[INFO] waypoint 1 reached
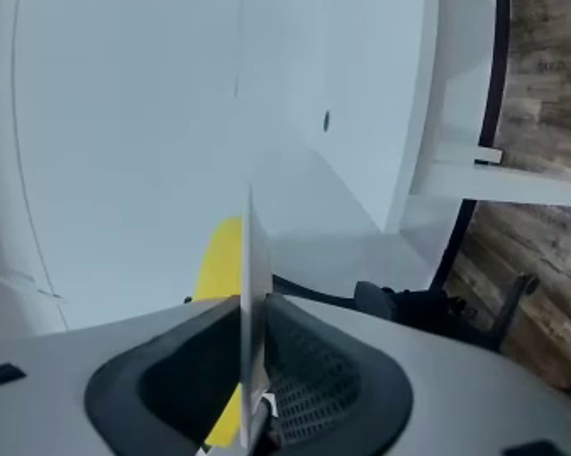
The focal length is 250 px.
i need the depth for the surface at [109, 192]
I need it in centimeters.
99.7

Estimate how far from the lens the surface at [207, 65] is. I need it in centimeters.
77.6

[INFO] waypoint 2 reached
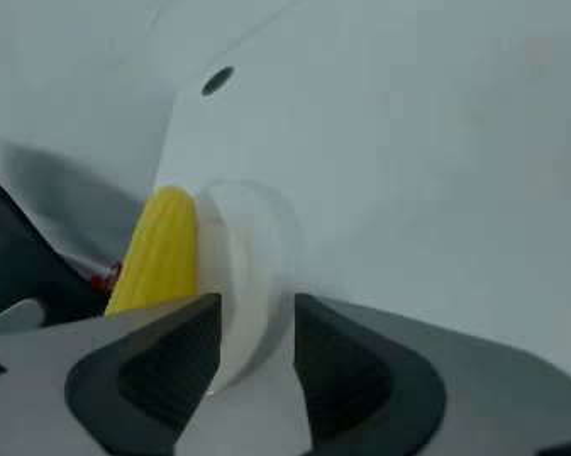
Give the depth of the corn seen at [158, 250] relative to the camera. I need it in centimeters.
15.9

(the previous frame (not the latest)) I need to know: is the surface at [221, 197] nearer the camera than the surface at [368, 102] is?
no

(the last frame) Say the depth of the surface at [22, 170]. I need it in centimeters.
52.6

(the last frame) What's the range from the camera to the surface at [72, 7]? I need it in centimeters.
27.0

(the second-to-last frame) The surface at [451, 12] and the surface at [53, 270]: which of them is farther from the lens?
surface at [53, 270]

